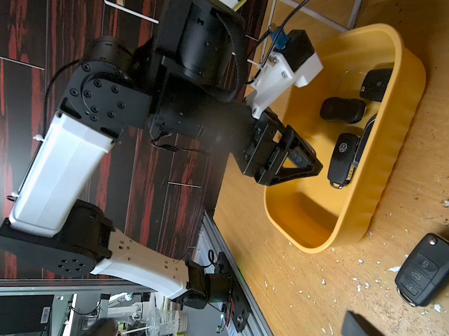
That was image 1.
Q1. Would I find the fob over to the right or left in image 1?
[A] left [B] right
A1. B

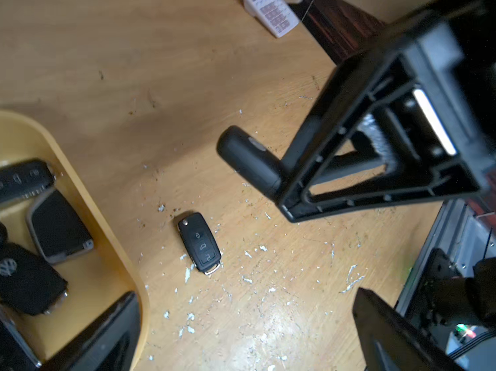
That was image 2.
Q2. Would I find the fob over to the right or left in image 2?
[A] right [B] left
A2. B

